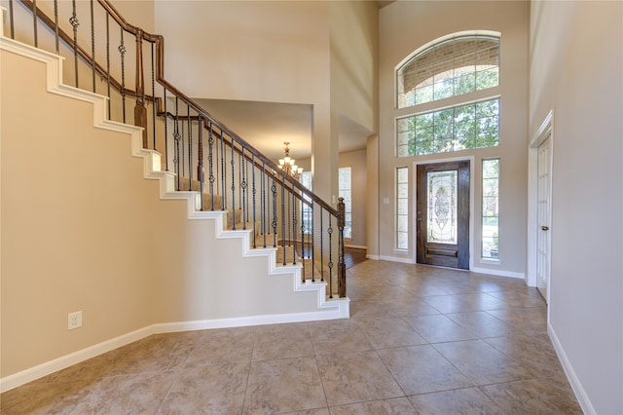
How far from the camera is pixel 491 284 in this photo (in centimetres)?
372

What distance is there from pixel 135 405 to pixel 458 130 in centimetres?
549

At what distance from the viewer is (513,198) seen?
13.2ft

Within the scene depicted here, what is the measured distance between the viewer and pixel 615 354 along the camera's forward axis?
1.17m

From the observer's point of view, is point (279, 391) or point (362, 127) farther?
point (362, 127)

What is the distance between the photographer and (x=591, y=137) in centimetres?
150

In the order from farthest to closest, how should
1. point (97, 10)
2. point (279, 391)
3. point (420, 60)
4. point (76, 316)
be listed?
point (420, 60) > point (97, 10) > point (76, 316) > point (279, 391)

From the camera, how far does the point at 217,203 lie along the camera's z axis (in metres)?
3.12

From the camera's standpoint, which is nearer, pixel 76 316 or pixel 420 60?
pixel 76 316

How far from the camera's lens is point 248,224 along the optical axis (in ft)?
10.2

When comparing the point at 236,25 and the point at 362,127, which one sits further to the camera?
the point at 362,127

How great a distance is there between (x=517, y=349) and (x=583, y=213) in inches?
48.8

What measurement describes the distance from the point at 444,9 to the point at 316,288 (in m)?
5.49

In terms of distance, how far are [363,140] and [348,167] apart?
4.16 ft

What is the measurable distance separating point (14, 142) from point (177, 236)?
122 cm

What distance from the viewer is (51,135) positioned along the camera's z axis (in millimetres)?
1792

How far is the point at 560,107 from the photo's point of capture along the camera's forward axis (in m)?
2.10

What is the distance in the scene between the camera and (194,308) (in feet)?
7.95

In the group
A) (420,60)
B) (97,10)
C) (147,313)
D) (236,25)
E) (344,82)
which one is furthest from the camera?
(420,60)

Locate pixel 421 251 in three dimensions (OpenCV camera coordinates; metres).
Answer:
(2.19, 0.88, 4.96)

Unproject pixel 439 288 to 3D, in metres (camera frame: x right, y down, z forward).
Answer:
(1.83, 1.16, 3.58)

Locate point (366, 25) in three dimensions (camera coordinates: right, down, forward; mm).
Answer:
(1091, -3602, 4973)

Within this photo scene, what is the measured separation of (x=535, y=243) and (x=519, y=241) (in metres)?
0.40
